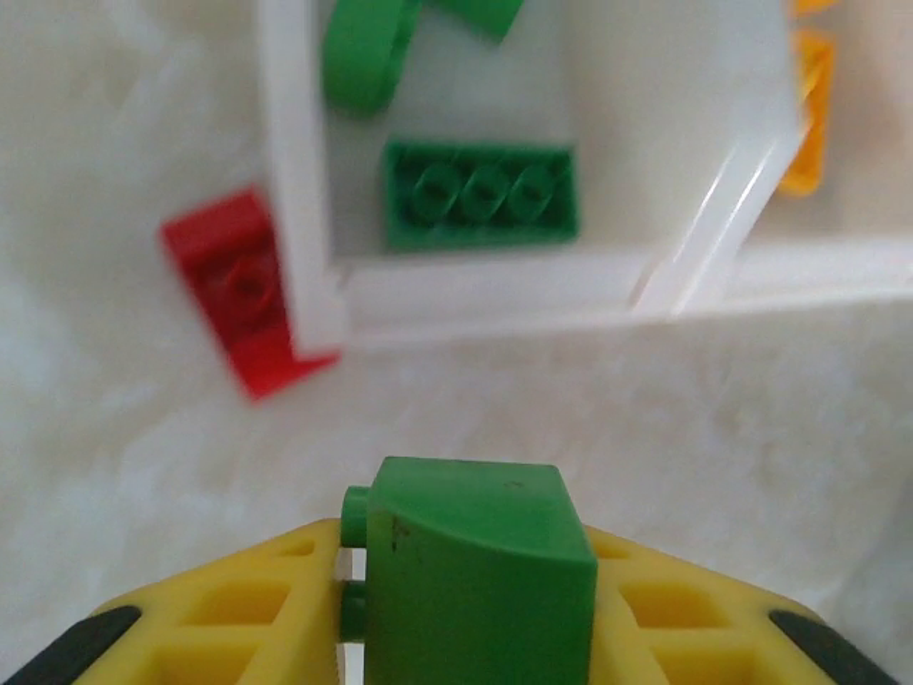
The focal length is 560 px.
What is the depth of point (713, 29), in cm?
14.1
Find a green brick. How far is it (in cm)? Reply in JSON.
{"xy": [454, 196], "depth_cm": 17.7}
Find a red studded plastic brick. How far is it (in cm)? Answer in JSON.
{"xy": [220, 246], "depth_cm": 16.2}
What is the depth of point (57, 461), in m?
0.168
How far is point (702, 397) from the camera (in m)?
0.224
